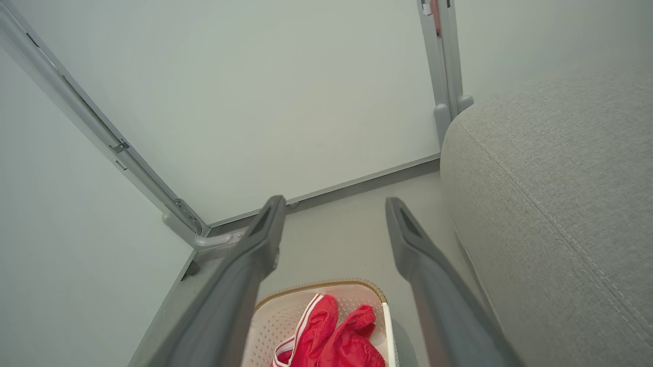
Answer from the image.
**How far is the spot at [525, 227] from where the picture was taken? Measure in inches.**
10.0 in

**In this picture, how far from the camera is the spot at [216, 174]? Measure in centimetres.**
87.8 cm

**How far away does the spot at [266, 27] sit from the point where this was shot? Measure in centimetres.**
61.9 cm

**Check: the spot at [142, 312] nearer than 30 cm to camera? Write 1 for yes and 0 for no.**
0

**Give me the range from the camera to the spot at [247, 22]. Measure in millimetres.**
612 mm

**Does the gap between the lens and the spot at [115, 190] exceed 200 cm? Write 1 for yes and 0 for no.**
0

